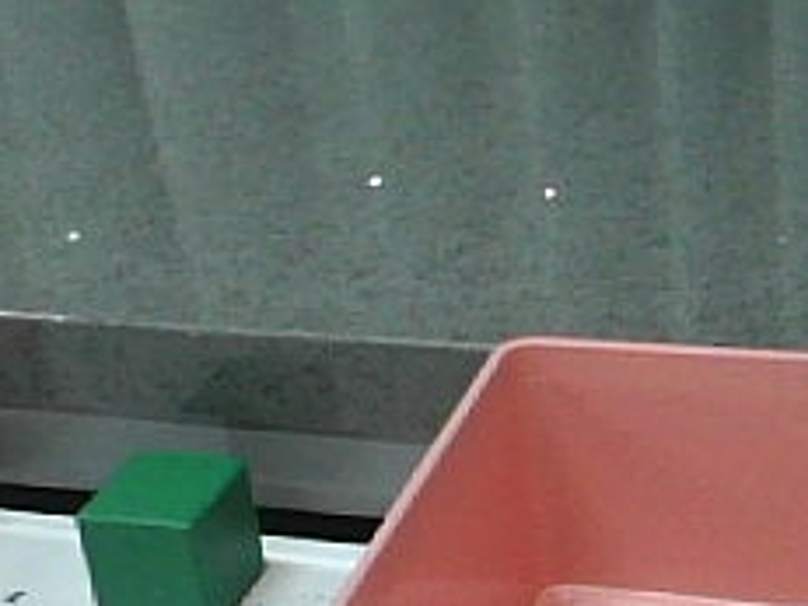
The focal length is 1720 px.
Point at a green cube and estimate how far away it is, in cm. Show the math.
Location: (176, 555)
Edge pixels: (82, 544), (260, 544)
Size in pixels = 260 - 82 = 178 px
Real size: about 6.7 cm
Distance = focal length * real size / size in pixels = 1720 * 6.7 / 178 = 64.7 cm
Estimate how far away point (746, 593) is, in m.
0.623
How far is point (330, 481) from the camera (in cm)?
68.2
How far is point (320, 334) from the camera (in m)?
0.652
